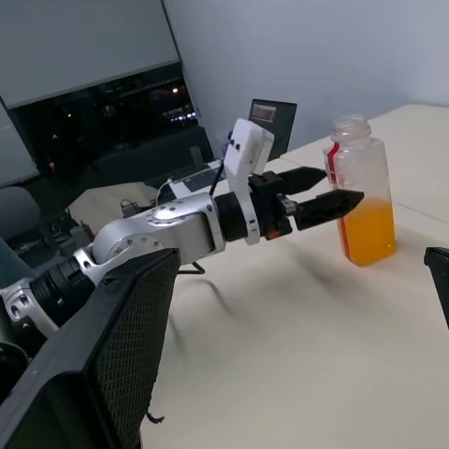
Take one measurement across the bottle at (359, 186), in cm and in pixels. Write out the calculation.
True size ≈ 16.0 cm
Opposite edges: (349, 116), (370, 263)
Size in pixels = √((370 - 349)² + (263 - 116)²) = 148 px
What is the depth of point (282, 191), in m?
0.358
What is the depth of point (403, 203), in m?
0.495
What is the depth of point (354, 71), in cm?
92.9
